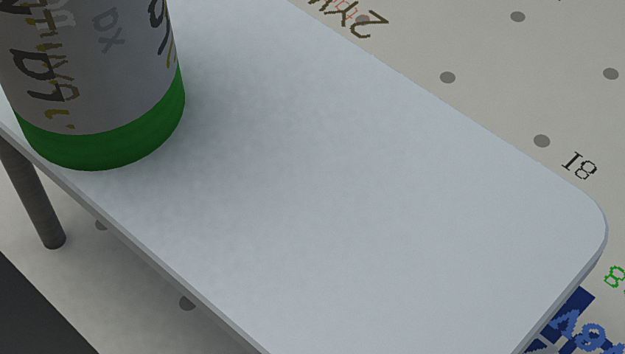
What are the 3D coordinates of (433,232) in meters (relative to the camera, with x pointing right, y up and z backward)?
(0.029, -0.013, -0.217)

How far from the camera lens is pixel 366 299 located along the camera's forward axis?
0.207 meters

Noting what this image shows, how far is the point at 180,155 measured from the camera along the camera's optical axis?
231mm

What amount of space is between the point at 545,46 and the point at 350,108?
0.170 m

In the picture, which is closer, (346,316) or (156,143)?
(346,316)

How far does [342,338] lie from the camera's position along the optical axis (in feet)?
0.664

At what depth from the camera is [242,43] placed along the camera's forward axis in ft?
0.828

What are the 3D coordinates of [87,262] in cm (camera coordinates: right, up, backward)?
(-8.0, -3.0, -32.7)

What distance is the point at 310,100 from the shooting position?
241 millimetres

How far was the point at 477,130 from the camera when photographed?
23.4 cm

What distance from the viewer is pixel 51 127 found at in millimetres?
216

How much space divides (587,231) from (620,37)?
0.627ft

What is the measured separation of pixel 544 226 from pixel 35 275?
0.187 meters

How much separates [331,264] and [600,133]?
181 mm

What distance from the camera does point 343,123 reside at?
236mm

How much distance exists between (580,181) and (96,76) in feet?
0.670

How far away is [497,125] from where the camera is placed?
14.08 inches

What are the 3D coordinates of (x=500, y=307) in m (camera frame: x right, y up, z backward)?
(0.042, -0.029, -0.206)

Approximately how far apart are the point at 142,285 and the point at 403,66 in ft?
0.454
